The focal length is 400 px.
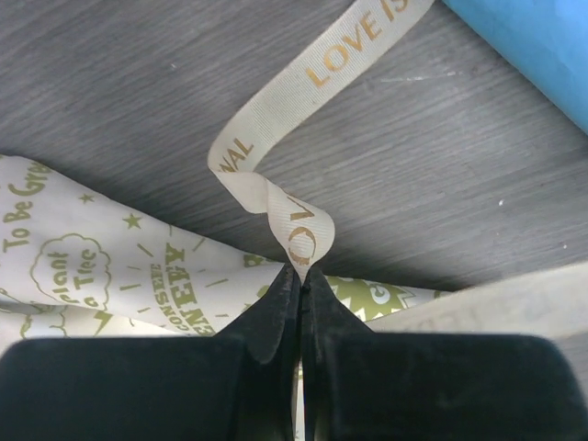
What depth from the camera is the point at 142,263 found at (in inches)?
8.12

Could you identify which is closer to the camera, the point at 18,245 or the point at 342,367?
the point at 342,367

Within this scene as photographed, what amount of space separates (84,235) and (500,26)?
20.8 cm

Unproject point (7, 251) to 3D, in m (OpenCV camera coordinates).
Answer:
(-0.140, 0.015, 0.197)

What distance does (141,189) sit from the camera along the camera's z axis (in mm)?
231

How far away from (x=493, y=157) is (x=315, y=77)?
0.096 meters

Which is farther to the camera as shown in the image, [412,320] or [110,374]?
[412,320]

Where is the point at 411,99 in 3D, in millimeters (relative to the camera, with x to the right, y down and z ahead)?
(56, -57, 186)

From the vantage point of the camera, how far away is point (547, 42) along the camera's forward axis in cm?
13.6

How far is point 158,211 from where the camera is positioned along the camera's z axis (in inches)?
9.27

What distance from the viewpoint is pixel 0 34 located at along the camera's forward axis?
20.1cm

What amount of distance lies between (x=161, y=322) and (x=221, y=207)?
0.070m

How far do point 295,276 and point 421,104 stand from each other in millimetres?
111

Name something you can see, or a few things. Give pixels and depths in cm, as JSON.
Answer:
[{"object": "ribbon", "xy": [348, 47], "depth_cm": 17.9}]

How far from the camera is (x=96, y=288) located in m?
0.189

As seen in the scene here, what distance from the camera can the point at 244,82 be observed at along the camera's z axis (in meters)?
0.194

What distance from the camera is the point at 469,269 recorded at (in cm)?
22.4

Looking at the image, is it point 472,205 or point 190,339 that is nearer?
point 190,339
